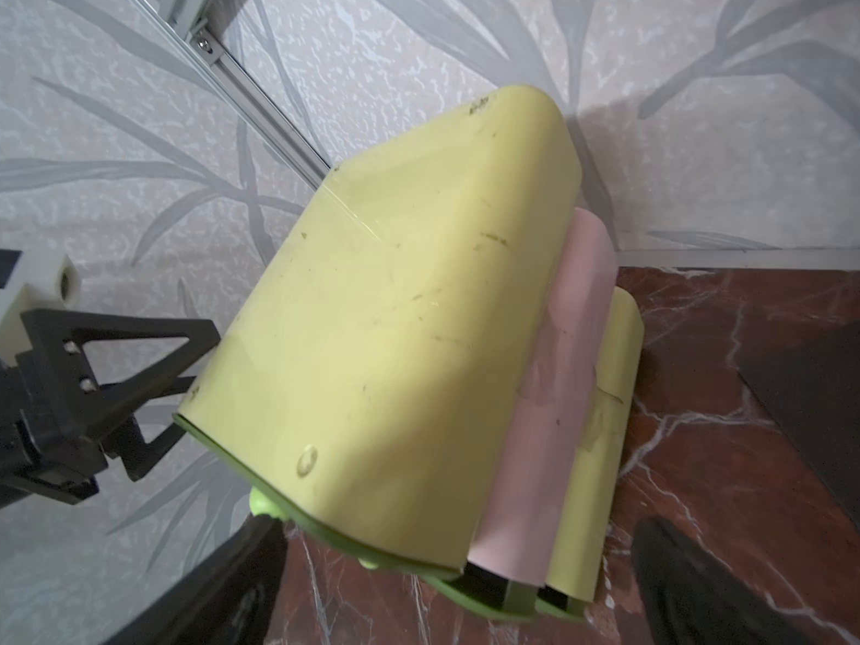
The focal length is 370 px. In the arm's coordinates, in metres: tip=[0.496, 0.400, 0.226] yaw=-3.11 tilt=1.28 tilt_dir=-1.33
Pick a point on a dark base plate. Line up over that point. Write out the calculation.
Dark base plate: at (805, 375)
Spot straight below the gripper: (653, 623)
Error right in the image ≈ 0.137 m
Error up in the image ≈ 0.116 m
Image right, in the arm's axes = (cos(yaw), sin(yaw)) = (cos(-3.11), sin(-3.11)) = (-1.000, -0.032)
Image up, in the arm's axes = (-sin(yaw), cos(yaw)) = (0.032, -1.000)
Move = error right * image right + error up * image up = 0.137 * (-1.000, -0.032) + 0.116 * (0.032, -1.000) = (-0.133, -0.120) m
New position = tip + move = (0.496, 0.400) + (-0.133, -0.120) = (0.363, 0.280) m
Distance to move = sqrt((-0.133)^2 + (-0.120)^2) = 0.179 m
Already lined up (within 0.02 m)? 0.179 >= 0.02, so no
